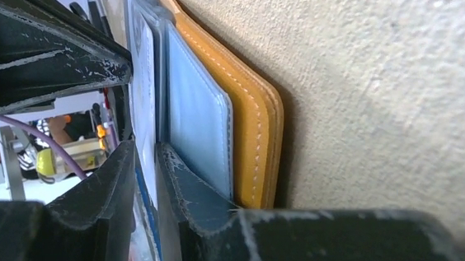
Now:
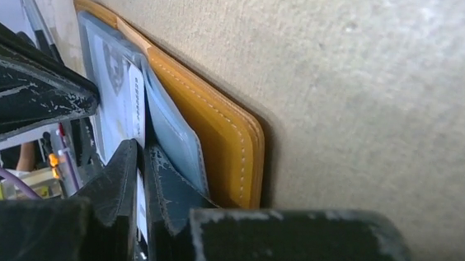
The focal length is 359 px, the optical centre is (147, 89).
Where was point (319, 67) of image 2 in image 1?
[387, 54]
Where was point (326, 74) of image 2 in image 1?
[396, 65]
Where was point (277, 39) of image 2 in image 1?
[333, 15]
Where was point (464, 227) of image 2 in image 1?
out of view
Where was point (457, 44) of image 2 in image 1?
out of view
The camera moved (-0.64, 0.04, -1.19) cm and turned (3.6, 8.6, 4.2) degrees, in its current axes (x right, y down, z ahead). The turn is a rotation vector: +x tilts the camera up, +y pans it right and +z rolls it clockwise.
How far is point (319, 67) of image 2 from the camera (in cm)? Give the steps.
Same point in image 1: (387, 54)
Lens distortion: small
With the camera's turn undone = (387, 54) rotated by (-3.6, -8.6, -4.2) degrees = (313, 64)
Parallax in x = 313 - 319 = -6 px, too small to triangulate
Estimated depth ≈ 6.3 cm
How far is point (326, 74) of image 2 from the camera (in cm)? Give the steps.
Same point in image 1: (396, 65)
Lens distortion: small
With the camera's turn undone = (396, 65) rotated by (-3.6, -8.6, -4.2) degrees = (321, 74)
Parallax in x = 321 - 326 = -5 px, too small to triangulate
Estimated depth ≈ 6.2 cm
